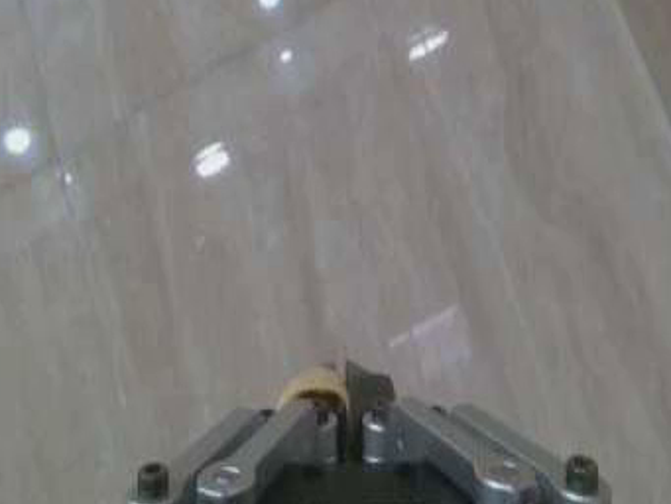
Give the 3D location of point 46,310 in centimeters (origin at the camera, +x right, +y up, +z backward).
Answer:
(-24.9, -3.7, -54.4)

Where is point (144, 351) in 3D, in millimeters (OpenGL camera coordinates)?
(-161, -62, -538)

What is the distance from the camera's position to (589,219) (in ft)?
1.75

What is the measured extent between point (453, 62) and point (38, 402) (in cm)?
41.5

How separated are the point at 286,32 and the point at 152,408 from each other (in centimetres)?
26.8

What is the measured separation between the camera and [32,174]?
21.85 inches

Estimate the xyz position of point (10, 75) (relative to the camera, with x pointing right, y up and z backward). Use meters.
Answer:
(-0.295, 0.119, -0.563)

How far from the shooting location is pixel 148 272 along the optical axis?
544 mm

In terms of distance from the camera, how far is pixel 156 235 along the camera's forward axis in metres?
0.55

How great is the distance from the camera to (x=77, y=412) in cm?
53.5

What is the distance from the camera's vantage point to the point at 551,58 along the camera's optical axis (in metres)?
0.54

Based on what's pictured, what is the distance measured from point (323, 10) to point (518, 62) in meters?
0.17

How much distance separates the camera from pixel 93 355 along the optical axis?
53.9 cm

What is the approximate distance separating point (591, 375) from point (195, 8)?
0.41 m

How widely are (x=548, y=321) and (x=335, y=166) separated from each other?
20.0 cm

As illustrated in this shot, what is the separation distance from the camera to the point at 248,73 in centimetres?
55.7

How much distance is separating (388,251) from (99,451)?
0.27 m

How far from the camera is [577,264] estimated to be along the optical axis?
0.53m
